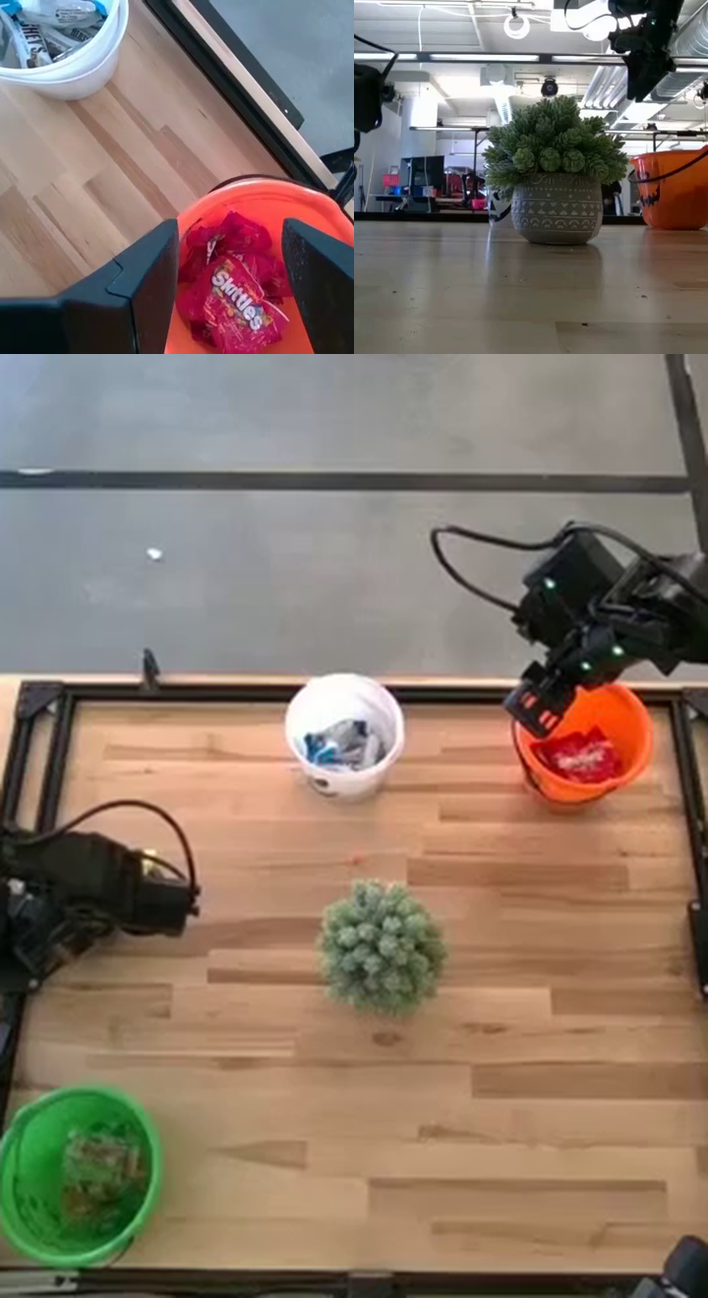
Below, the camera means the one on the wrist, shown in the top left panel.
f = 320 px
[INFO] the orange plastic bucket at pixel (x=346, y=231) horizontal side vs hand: Right
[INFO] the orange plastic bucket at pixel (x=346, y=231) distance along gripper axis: 11.3 cm
